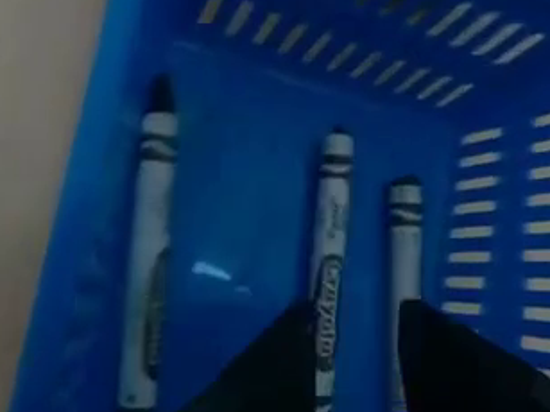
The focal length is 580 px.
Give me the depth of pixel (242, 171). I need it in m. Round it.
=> Approximately 0.15 m.
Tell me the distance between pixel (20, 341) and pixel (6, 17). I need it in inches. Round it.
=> 3 in or so.
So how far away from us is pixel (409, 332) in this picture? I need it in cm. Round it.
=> I'd estimate 9 cm.
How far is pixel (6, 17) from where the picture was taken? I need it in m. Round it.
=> The depth is 0.14 m.
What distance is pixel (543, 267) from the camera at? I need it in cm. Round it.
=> I'd say 14 cm.
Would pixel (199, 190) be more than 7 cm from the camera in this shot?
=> yes
